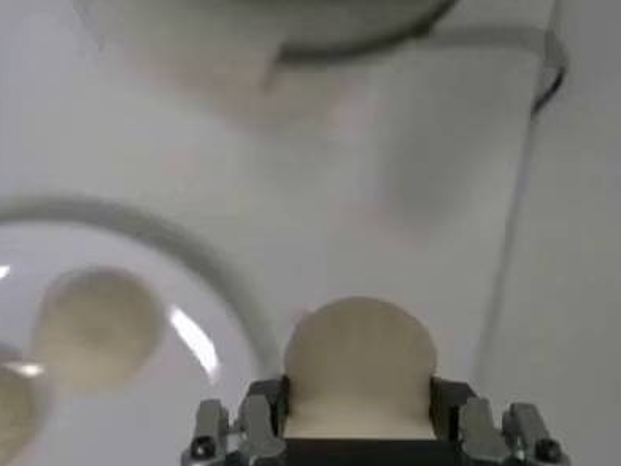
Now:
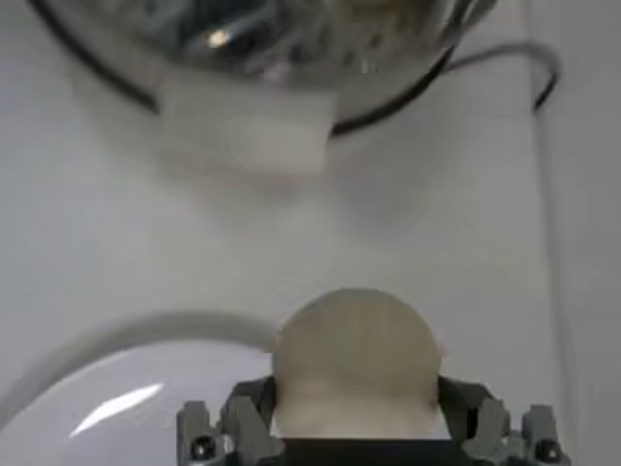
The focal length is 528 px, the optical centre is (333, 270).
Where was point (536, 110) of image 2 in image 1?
[535, 112]
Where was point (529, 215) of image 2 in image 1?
[493, 211]
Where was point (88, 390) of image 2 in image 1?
out of view
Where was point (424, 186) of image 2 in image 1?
[396, 152]
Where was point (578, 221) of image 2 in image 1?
[540, 232]
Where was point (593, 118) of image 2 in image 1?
[589, 134]
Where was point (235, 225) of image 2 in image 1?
[191, 133]
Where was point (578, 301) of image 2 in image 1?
[514, 309]
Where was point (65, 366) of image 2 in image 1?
out of view
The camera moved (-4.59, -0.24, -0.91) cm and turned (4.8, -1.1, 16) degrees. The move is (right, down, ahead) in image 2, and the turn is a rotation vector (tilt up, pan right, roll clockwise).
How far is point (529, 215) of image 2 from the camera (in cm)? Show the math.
In image 1: (493, 211)
Lens distortion: small
Without the rotation = (493, 211) rotated by (-4.8, 1.1, -16) degrees = (486, 212)
Parallax in x = 486 - 529 = -43 px
Pixels from centre = 486 - 333 = 153 px
Depth = (focal length × move right - pixels from centre × move ahead) / parallax = (528 × (-4.59) - 153 × (-0.91)) / (-43) = (-2423.52 - (-139.23)) / (-43) = -2284.29 / (-43) = 53.1 cm
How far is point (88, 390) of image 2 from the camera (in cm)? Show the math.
In image 1: out of view, so can't triangulate
Depth by eye ≈ 36.8 cm
